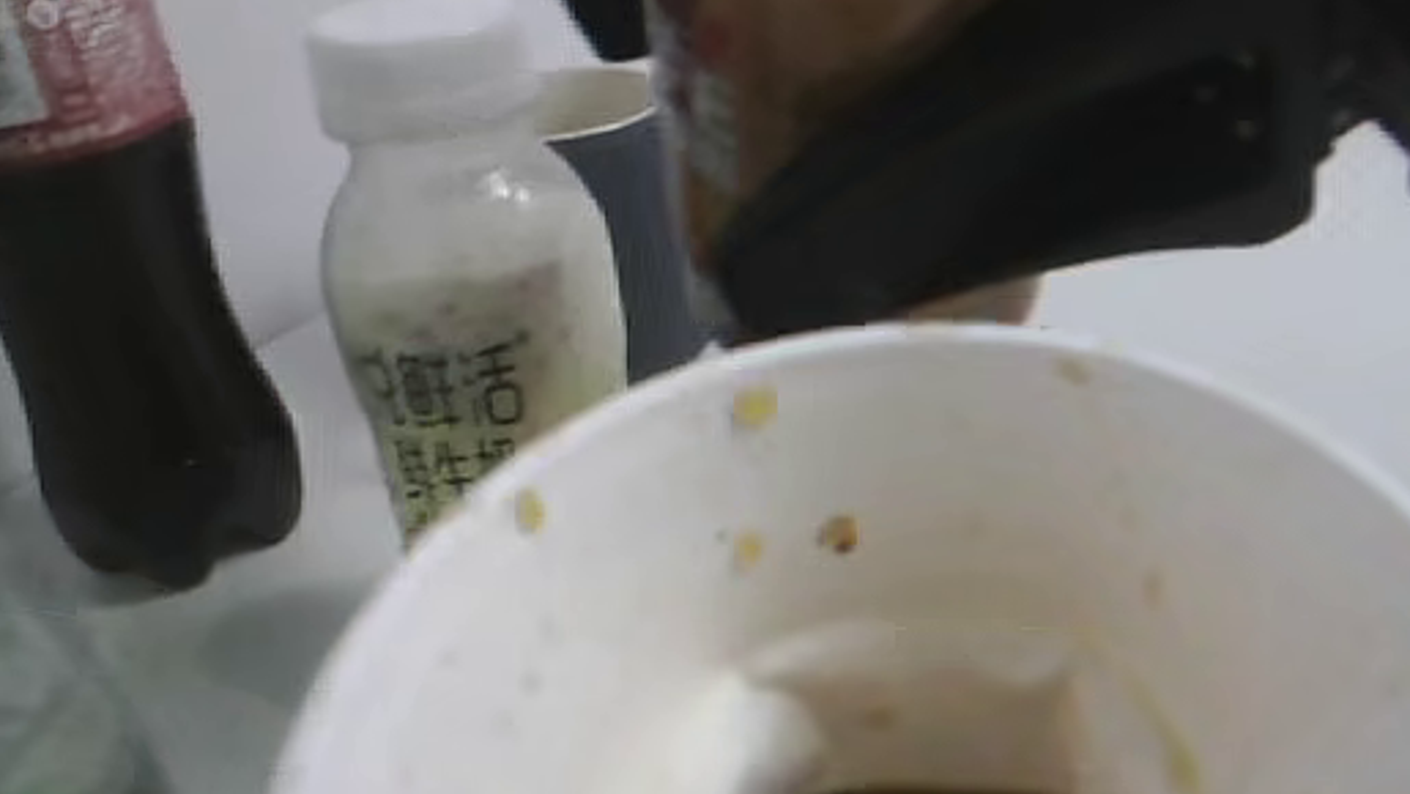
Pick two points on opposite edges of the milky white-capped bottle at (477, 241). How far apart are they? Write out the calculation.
Actual span ≈ 5.4 cm
Endpoints: (325, 292), (595, 202)
Span in pixels = √((595 − 325)² + (292 − 202)²) = 285 px
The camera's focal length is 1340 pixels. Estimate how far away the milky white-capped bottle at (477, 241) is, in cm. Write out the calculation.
Distance from the camera = focal length × actual span ÷ span in pixels = 1340 × 5.4 ÷ 285 = 25.4 cm
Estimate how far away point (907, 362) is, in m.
0.099
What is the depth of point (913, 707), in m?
0.112
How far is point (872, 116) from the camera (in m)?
0.141
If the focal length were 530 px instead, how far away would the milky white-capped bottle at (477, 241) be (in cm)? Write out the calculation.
Distance from the camera = focal length × actual span ÷ span in pixels = 530 × 5.4 ÷ 285 = 10.0 cm
